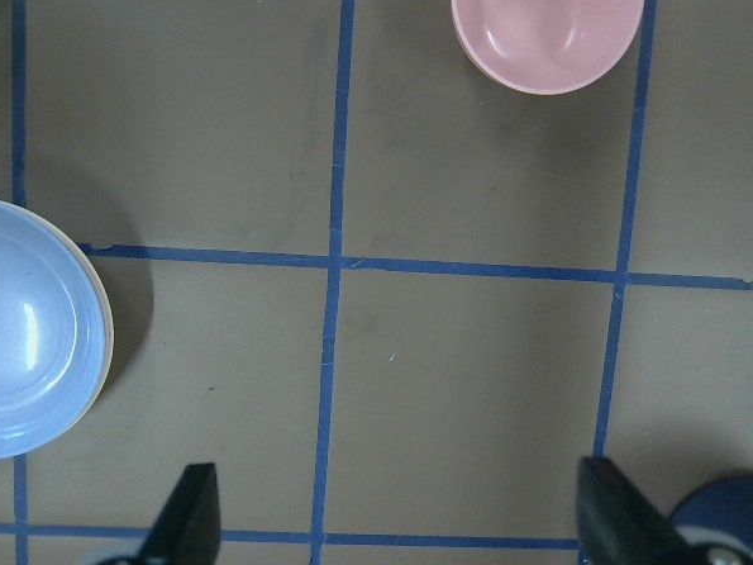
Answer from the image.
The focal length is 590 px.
Before approaching the pink plate @ (543, 23), the arm must first move 13.1 centimeters to the right and 20.8 centimeters up.
The fingertips would come level with the blue plate @ (25, 304) after a forward move of 28.3 centimeters.
I need to move sideways to line up with the blue plate @ (25, 304), and the move is 26.1 centimeters to the left.
Counting only the direction the gripper points, the pink plate @ (543, 23) is ahead of the jaw tips by 30.8 centimeters.
